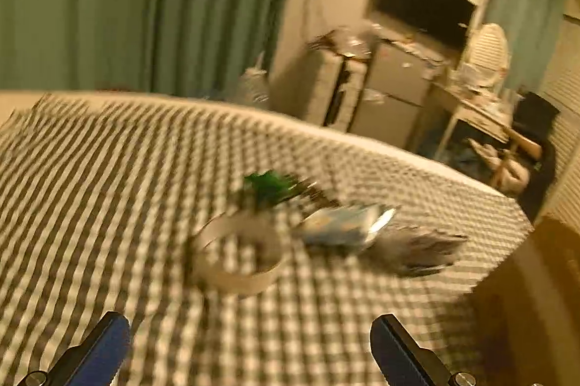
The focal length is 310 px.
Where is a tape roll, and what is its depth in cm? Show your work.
Pixel: (249, 227)
Opposite edges: (193, 253), (282, 253)
Size in the image = 282 - 193 = 89 px
True size: about 8.7 cm
Depth = focal length * true size / size in the image = 310 * 8.7 / 89 = 30.3 cm
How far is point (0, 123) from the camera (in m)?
0.383
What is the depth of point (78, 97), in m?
0.479
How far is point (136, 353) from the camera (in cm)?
20.8
